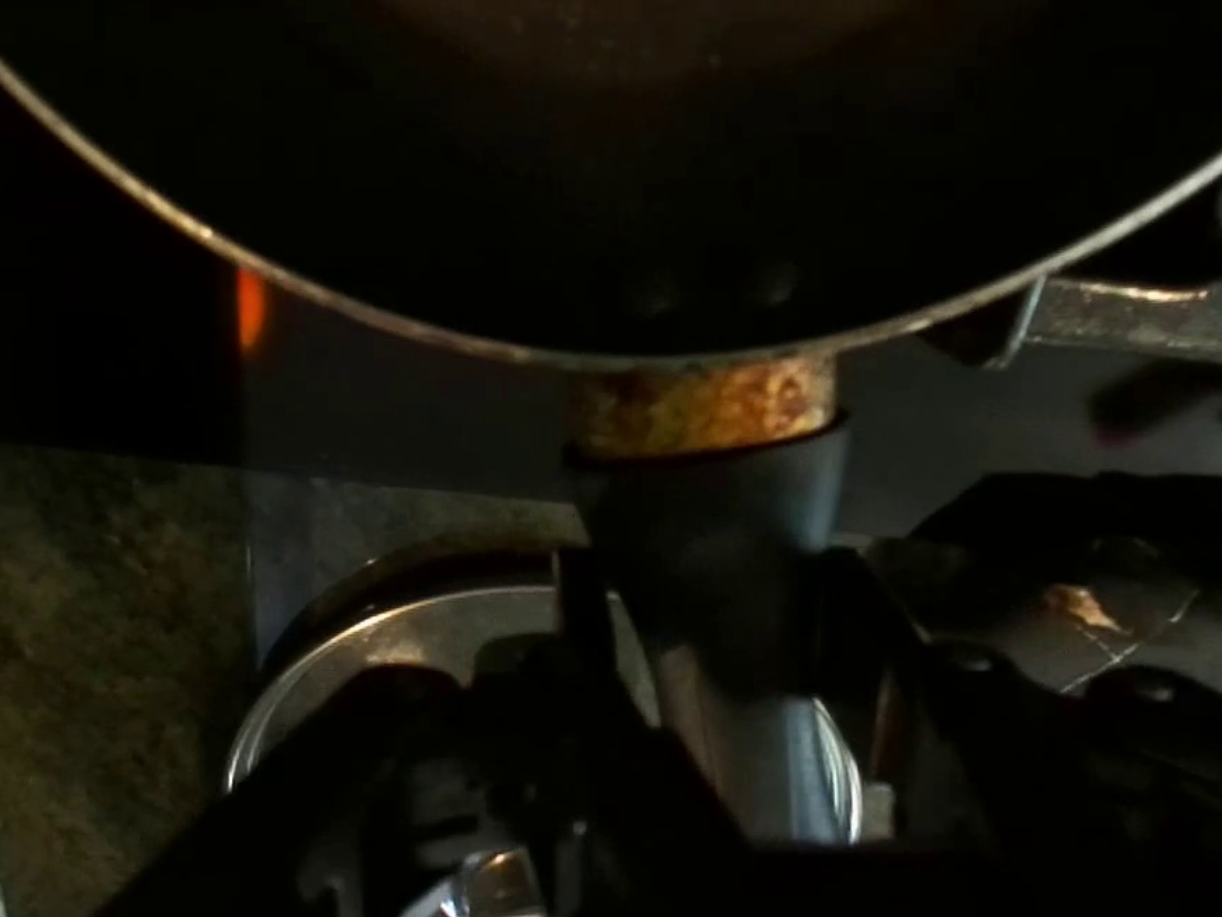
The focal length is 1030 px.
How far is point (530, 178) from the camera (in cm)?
15.4
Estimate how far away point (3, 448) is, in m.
0.261
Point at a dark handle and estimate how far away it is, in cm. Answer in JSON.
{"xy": [729, 516], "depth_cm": 14.4}
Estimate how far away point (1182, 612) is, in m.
0.236
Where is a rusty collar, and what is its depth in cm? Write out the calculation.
Pixel: (716, 408)
Endpoints: (576, 423), (835, 395)
Apparent size = √((835 − 576)² + (423 − 395)²) = 261 px
Physical size ≈ 3.6 cm
Distance from the camera = focal length × physical size ÷ apparent size = 1030 × 3.6 ÷ 261 = 14.2 cm
